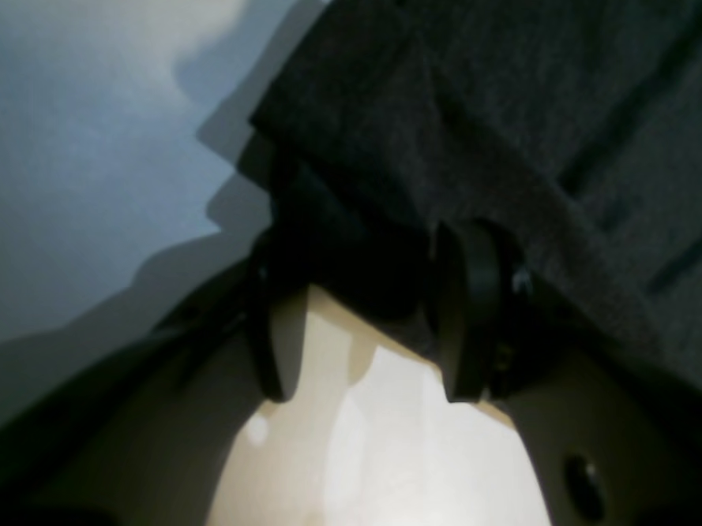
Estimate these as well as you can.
(1) How far into the scene is point (331, 383), counting from the camera? In m, please. Roughly is fine.
Solution: Around 0.12 meters.
(2) Work out how far point (156, 274) is from the camera's viewpoint. In m, please. Roughly is fine.
Solution: Around 0.10 meters.
(3) Camera distance of point (110, 203)? In m, please. Roughly is fine.
Solution: Around 0.10 meters.
(4) Estimate how far from the lens point (2, 264) is. In m, please. Roughly is fine.
Solution: Around 0.09 meters.
(5) distance camera point (144, 207)
In m, please. Roughly is fine.
Solution: Around 0.10 meters.
(6) Is point (230, 13) nearer than 0.083 meters to the camera or not? Yes or no?
Solution: No.
(7) How far into the scene is point (517, 475), counting from the camera? In m, please. Roughly is fine.
Solution: Around 0.14 meters.
